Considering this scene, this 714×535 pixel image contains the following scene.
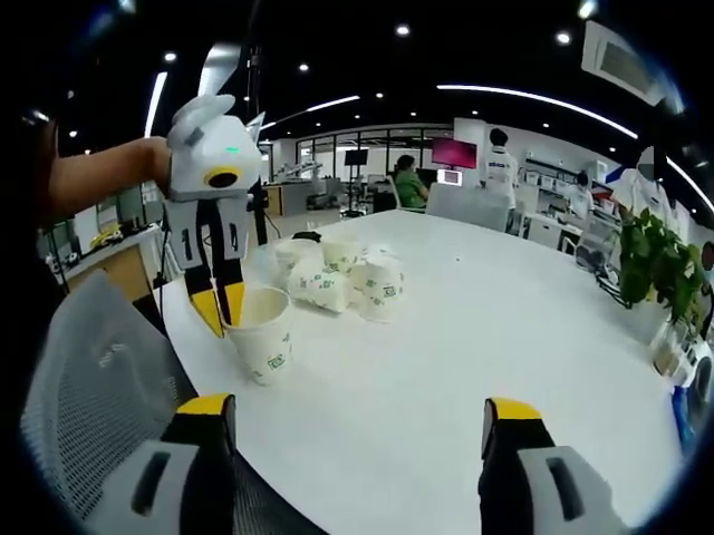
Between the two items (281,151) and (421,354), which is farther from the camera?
(281,151)

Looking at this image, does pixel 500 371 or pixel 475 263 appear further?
pixel 475 263

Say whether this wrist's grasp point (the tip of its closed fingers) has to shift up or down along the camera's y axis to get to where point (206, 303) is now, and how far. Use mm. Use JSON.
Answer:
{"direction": "up", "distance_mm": 33}

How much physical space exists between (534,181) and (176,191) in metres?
4.452

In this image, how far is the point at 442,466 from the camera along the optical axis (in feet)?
0.449

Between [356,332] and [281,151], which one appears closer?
[356,332]

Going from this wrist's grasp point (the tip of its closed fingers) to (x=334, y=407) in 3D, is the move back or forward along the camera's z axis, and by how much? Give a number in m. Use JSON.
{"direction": "forward", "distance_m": 0.066}

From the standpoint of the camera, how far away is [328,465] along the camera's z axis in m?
0.143

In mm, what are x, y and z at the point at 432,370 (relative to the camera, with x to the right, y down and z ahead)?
(79, 99, 231)

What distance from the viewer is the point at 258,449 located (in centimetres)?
14.7

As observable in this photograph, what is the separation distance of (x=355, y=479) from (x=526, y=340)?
275 millimetres

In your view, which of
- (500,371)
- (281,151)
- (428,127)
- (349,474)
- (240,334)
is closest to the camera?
(349,474)

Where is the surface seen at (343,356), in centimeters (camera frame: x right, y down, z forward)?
(-1.8, 8.6, 25.0)

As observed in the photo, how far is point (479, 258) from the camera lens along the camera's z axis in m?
0.488

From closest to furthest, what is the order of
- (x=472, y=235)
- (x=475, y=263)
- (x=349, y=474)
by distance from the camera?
(x=349, y=474) < (x=475, y=263) < (x=472, y=235)

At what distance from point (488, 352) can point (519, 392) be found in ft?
0.224

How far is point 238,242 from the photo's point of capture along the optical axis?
19.9 cm

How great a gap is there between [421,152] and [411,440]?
4652 mm

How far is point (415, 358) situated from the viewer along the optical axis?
0.247 meters

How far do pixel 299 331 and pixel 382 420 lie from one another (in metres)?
0.152

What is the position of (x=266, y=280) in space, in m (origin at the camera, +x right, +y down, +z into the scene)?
(-0.169, 0.004, 0.404)

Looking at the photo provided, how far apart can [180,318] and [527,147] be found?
4689 mm

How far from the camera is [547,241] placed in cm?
211.7

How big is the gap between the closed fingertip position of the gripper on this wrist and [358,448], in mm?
92

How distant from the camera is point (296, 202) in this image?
3.743 metres

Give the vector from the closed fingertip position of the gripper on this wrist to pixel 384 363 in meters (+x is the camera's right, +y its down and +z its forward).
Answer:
(0.016, 0.037, 0.113)

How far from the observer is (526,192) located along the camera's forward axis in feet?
7.919
